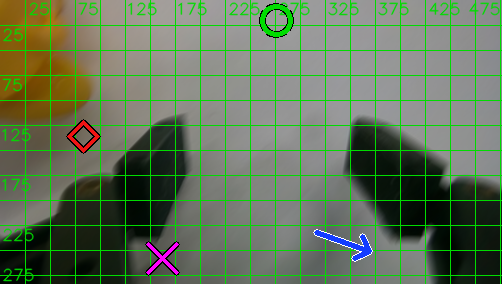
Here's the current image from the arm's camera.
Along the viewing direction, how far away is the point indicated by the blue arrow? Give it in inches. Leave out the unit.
4.3

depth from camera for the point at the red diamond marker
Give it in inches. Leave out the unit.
4.5

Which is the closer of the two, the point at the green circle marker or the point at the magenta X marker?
point at the magenta X marker

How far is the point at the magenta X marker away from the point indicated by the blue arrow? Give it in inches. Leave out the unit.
3.4

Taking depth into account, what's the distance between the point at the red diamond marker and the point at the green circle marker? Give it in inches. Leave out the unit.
4.8

